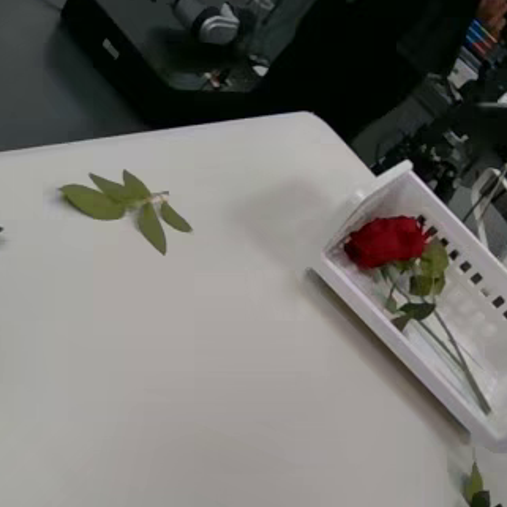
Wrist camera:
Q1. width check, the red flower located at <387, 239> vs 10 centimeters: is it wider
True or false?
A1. False

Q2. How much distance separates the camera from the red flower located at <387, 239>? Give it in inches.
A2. 33.8

